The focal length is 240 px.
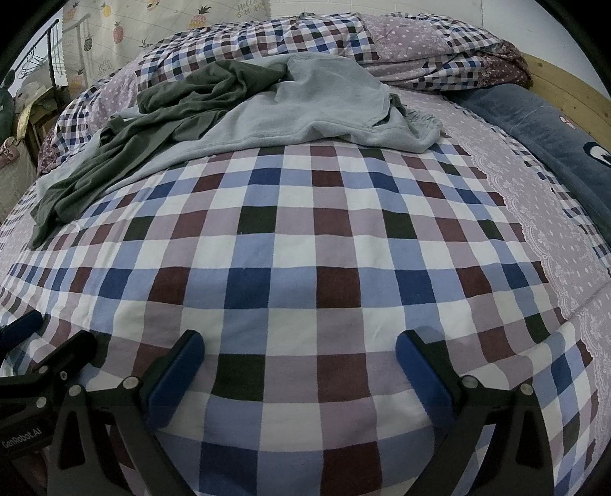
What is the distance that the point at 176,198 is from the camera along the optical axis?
170mm

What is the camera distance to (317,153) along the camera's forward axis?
0.20 meters

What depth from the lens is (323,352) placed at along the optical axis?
103mm

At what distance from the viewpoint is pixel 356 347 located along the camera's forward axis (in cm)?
10.5

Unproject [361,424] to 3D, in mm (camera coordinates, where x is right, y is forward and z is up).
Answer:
(25, 79, -66)

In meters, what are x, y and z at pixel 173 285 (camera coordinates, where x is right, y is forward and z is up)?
(-0.074, 0.123, -0.012)

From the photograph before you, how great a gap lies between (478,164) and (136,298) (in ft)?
1.25

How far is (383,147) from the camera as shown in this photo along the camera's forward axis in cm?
22.0

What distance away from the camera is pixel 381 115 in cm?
22.9

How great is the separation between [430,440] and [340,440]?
0.04 meters

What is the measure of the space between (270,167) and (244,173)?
0.02m

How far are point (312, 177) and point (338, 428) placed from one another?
0.17 m

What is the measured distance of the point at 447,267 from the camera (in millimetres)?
134

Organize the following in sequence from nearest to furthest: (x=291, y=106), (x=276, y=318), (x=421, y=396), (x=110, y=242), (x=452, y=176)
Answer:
(x=421, y=396), (x=276, y=318), (x=110, y=242), (x=452, y=176), (x=291, y=106)

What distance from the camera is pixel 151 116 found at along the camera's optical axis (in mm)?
235

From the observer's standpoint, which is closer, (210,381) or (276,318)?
(210,381)

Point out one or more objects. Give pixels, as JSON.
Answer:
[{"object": "pineapple-print curtain", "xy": [114, 30]}, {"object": "dark blue blanket", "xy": [542, 129]}]

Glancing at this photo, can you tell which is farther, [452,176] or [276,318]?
[452,176]
